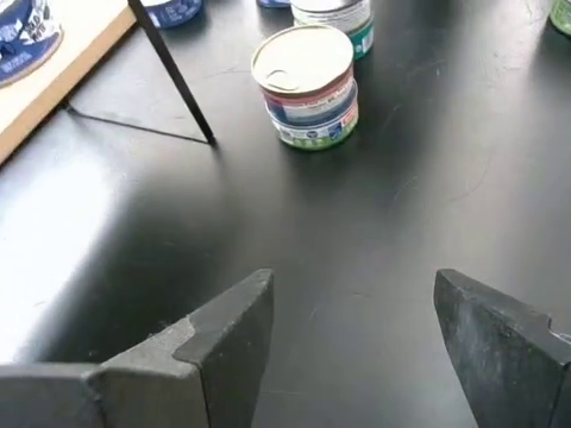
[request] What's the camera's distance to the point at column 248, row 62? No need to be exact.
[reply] Seen from the camera, the point at column 248, row 62 lies at a depth of 45 cm.
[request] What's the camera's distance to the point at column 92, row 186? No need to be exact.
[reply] Seen from the camera, the point at column 92, row 186 lies at a depth of 40 cm.
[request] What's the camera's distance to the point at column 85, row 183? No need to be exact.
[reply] Seen from the camera, the point at column 85, row 183 lies at a depth of 40 cm.
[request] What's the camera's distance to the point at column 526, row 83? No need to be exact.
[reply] Seen from the camera, the point at column 526, row 83 lies at a depth of 35 cm.
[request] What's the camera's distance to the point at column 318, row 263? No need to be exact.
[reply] Seen from the camera, the point at column 318, row 263 lies at a depth of 30 cm.
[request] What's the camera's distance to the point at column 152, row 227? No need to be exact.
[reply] Seen from the camera, the point at column 152, row 227 lies at a depth of 36 cm.
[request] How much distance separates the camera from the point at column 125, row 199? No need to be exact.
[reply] The camera is separated from the point at column 125, row 199 by 38 cm.
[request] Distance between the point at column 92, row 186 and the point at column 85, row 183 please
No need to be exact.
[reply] From the point at column 92, row 186 to the point at column 85, row 183 it is 1 cm.
